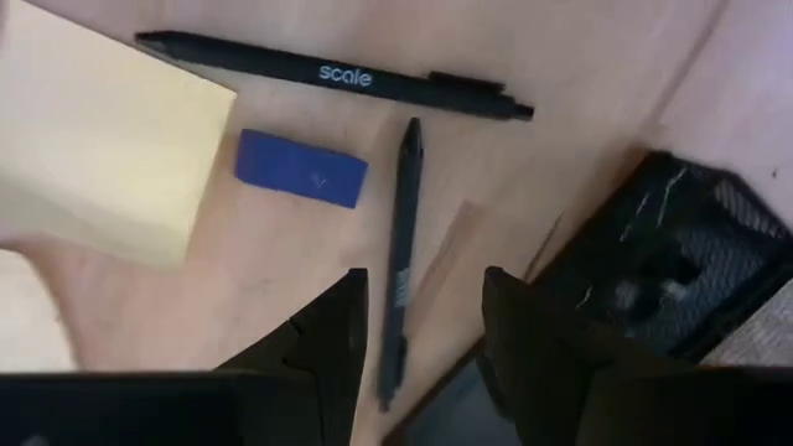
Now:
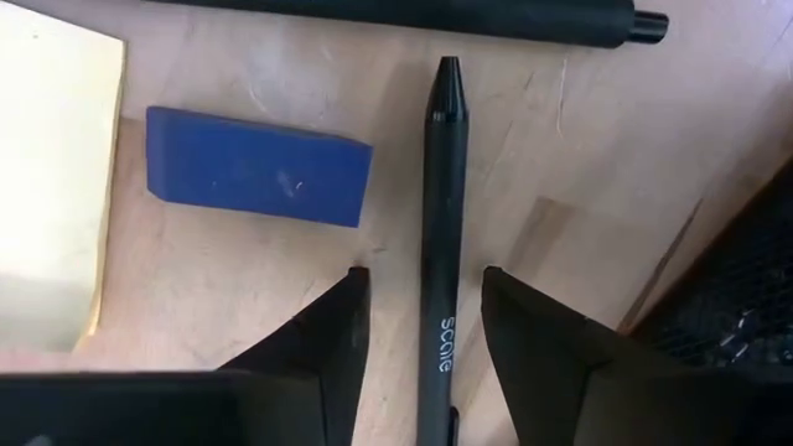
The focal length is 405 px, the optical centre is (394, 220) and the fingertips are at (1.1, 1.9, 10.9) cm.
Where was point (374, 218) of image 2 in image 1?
[364, 206]
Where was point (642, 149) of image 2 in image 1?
[527, 176]
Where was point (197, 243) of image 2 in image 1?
[255, 211]
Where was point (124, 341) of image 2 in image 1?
[198, 271]
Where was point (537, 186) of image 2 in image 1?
[464, 194]
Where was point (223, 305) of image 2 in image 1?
[265, 254]
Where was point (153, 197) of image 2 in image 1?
[236, 180]
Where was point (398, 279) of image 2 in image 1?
[376, 245]
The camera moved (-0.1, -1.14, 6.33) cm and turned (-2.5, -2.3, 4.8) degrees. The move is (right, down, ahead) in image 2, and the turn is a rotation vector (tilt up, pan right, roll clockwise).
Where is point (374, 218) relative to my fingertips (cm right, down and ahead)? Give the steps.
Match in image 1: (364, 206)
Lens distortion: small
Without the rotation = (364, 206) rotated by (2.5, 2.3, -4.8) degrees = (378, 190)
Disparity in y = 190 - 218 = -28 px
Pixels from centre = 190 - 220 = -30 px
Depth = (focal length * move down - pixels from centre * move ahead) / disparity = (405 * (-1.14) - (-30) * 6.33) / (-28) = (-461.7 - (-189.9)) / (-28) = -271.8 / (-28) = 9.7 cm
Right of the camera = (x - centre x) * depth / focal length = (374 - 394) * 9.7 / 405 = -0.5 cm
Down from the camera = (y - centre y) * depth / focal length = (218 - 220) * 9.7 / 405 = 0.0 cm
Offset = (right, down, depth) - fingertips = (-0.5, 0.0, 9.7) - (1.1, 1.9, 10.9) = (-1.6, -1.9, -1.2) cm
Between the fingers? no
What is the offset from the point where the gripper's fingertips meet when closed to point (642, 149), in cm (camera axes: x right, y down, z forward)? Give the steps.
Match in image 1: (527, 176)
Lens distortion: small
Without the rotation = (527, 176) rotated by (2.5, 2.3, -4.8) degrees = (541, 145)
Disparity in x = 541 - 642 = -101 px
Pixels from centre = 541 - 394 = 147 px
Depth = (focal length * move right - pixels from centre * move ahead) / disparity = (405 * (-0.1) - 147 * 6.33) / (-101) = (-40.5 - 930.51) / (-101) = -971.01 / (-101) = 9.6 cm
Right of the camera = (x - centre x) * depth / focal length = (642 - 394) * 9.6 / 405 = 5.9 cm
Down from the camera = (y - centre y) * depth / focal length = (149 - 220) * 9.6 / 405 = -1.7 cm
Offset = (right, down, depth) - fingertips = (5.9, -1.7, 9.6) - (1.1, 1.9, 10.9) = (4.8, -3.6, -1.3) cm
Between the fingers? no
